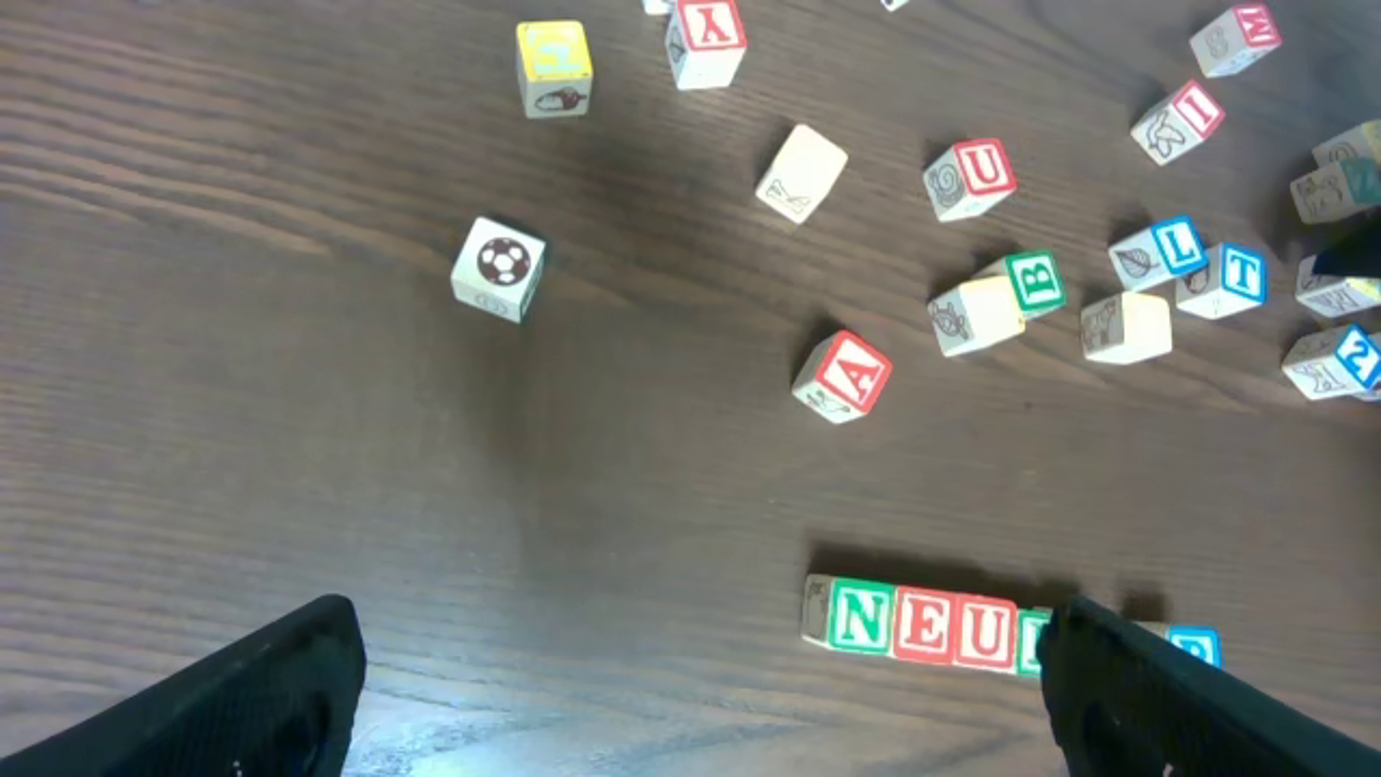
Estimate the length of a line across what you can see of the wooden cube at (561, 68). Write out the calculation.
Real size ≈ 3.3 cm
Edge pixels: (518, 71), (591, 67)
Size in pixels = sqrt((591 - 518)^2 + (71 - 67)^2) = 73 px
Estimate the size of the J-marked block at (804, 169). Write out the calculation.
Real size ≈ 4.0 cm
Edge pixels: (778, 209), (825, 139)
Size in pixels = sqrt((825 - 778)^2 + (209 - 139)^2) = 84 px
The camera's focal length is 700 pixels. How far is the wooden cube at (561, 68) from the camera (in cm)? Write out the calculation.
Distance from the camera = focal length * real size / size in pixels = 700 * 3.3 / 73 = 31.6 cm
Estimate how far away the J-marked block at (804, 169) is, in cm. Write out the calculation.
Distance from the camera = focal length * real size / size in pixels = 700 * 4.0 / 84 = 33.3 cm
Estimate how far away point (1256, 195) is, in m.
0.446
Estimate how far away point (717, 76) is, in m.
0.357
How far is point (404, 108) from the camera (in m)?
0.326
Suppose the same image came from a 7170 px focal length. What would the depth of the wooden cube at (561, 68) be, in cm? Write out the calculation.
Distance from the camera = focal length * real size / size in pixels = 7170 * 3.3 / 73 = 324.1 cm
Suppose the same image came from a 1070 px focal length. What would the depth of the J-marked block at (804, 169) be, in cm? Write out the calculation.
Distance from the camera = focal length * real size / size in pixels = 1070 * 4.0 / 84 = 51.0 cm
